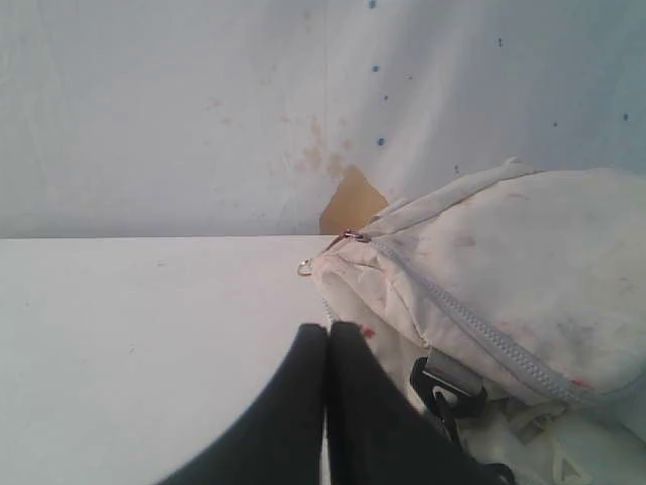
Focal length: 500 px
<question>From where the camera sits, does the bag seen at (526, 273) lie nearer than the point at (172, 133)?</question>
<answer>Yes</answer>
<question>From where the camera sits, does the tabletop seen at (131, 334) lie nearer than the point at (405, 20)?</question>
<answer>Yes</answer>
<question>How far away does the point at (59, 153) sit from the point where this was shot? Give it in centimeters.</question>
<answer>Roughly 75 centimeters</answer>
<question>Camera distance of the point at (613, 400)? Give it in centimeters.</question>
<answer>Roughly 32 centimeters</answer>
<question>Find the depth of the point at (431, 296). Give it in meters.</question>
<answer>Roughly 0.34 meters</answer>
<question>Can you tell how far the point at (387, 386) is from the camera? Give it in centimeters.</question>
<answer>Roughly 9 centimeters</answer>
